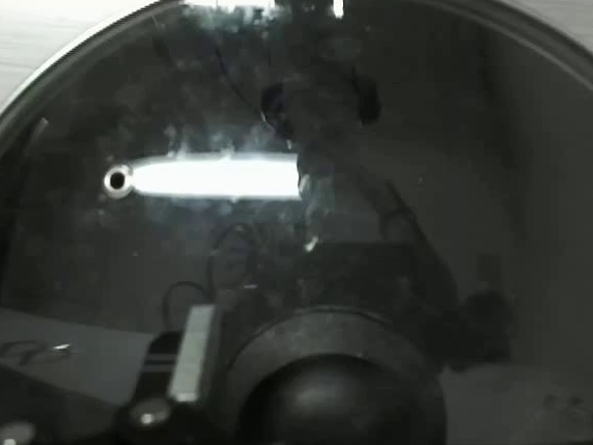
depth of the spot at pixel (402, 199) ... 19.8 centimeters
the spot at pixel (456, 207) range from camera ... 20.1 centimeters
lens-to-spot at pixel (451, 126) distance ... 20.3 centimeters
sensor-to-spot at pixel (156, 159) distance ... 20.0 centimeters
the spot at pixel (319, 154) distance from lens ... 19.7 centimeters
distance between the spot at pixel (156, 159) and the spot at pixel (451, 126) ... 7.8 centimeters
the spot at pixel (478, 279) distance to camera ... 19.9 centimeters
